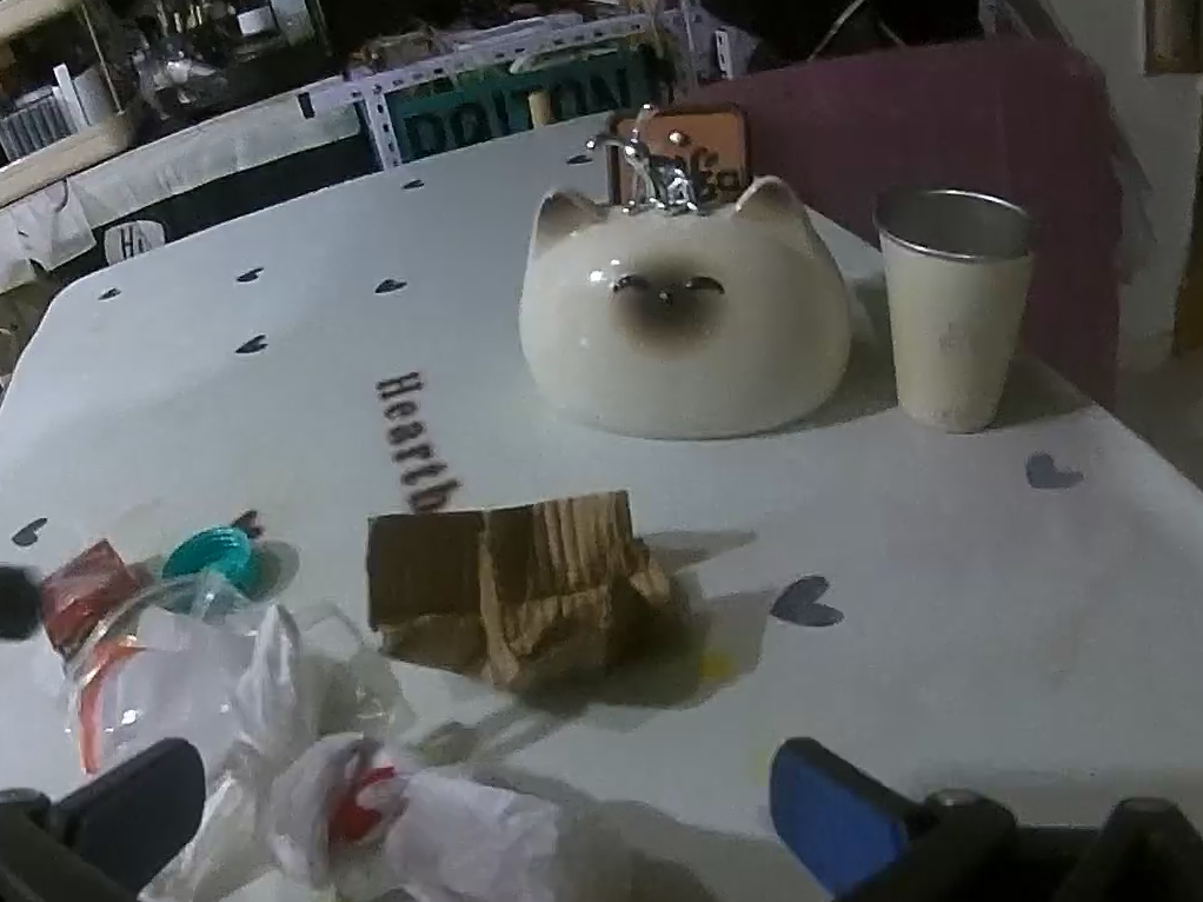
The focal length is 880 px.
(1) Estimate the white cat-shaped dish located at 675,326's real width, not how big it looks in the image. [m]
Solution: Looks like 0.109 meters.
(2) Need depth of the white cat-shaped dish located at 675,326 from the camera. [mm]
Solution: Around 392 millimeters.
